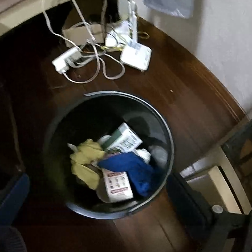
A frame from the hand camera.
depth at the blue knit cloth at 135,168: 36.2 cm
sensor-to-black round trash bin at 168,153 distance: 27.6 cm
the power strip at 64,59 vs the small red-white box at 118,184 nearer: The small red-white box
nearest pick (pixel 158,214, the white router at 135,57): Pixel 158,214
